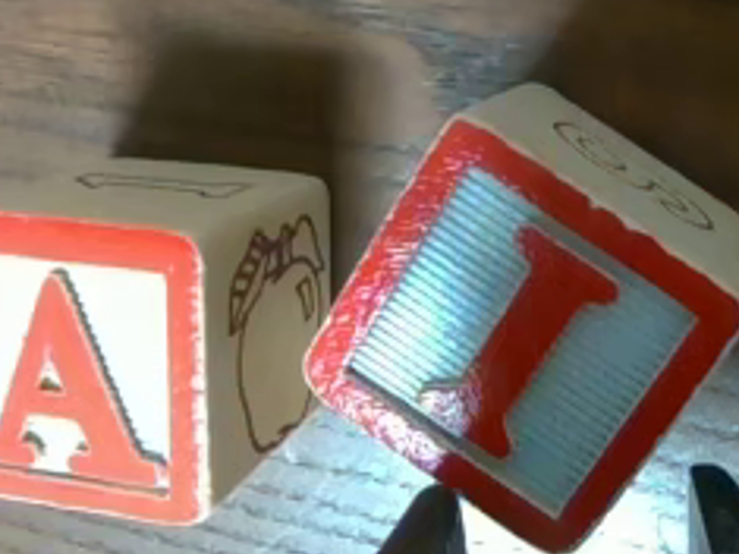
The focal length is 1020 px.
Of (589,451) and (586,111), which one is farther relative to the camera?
(586,111)

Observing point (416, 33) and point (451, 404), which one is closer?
point (451, 404)

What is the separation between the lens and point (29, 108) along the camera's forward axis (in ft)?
0.437

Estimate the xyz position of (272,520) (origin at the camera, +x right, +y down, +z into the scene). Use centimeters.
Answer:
(-1.2, 3.1, 13.6)

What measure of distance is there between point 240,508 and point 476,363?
6.0cm

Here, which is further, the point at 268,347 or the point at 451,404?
the point at 268,347

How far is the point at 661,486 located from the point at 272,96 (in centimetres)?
6.4

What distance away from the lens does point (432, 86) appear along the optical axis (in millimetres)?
114

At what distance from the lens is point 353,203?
121 mm

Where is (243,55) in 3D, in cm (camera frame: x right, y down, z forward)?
(-1.4, -2.6, 12.1)

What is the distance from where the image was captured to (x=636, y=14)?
10.4 centimetres

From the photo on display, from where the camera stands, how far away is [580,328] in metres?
0.085

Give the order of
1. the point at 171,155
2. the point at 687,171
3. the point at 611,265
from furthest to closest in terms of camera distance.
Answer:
the point at 171,155 → the point at 687,171 → the point at 611,265

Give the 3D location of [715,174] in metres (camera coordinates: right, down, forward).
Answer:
(0.037, -0.011, 0.105)

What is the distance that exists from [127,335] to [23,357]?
0.012 m

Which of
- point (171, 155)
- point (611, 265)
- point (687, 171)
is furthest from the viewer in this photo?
point (171, 155)

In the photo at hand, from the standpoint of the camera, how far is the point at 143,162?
0.417 ft

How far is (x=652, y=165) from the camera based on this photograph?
0.337ft

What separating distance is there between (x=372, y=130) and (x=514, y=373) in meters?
0.041

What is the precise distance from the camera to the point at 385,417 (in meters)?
0.091

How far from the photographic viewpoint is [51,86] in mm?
131

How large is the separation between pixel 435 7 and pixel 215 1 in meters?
0.027
